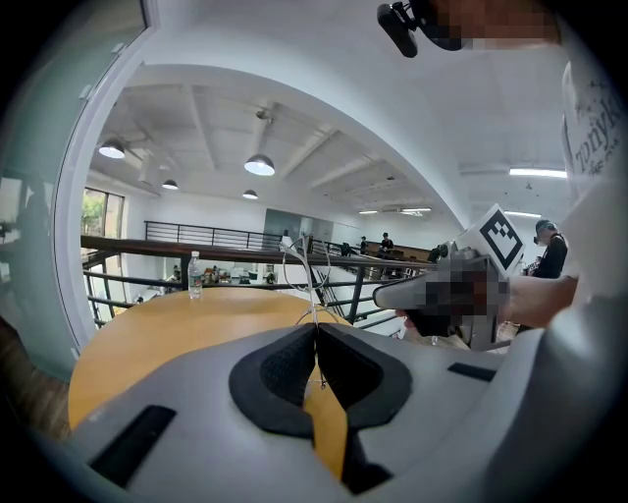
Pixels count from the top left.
Measured in 3D, the distance from the spot at pixel (292,126) to the spot at pixel (261,191) is 351 centimetres.
The estimated distance from the spot at pixel (343,238) to the spot at pixel (341,145) is 508 centimetres.
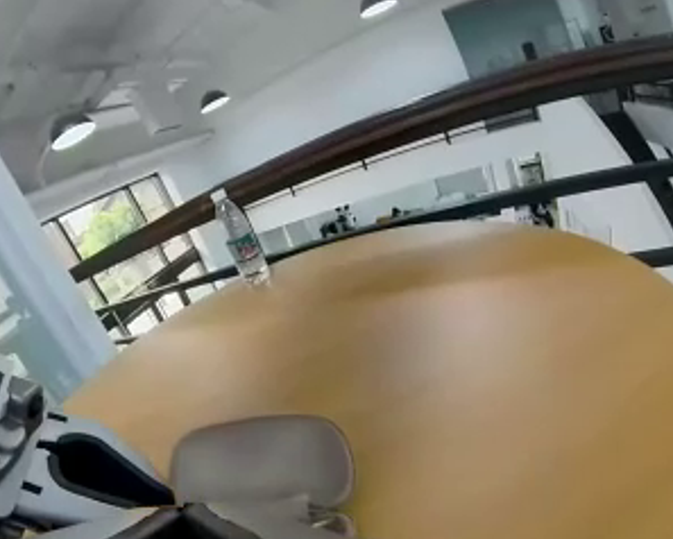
Measured in 3D, the distance from the spot at pixel (438,227) to the case near (266,456) is 58 centimetres.
The estimated distance from the spot at pixel (320,209) to the spot at pixel (114,257) is 595 centimetres.
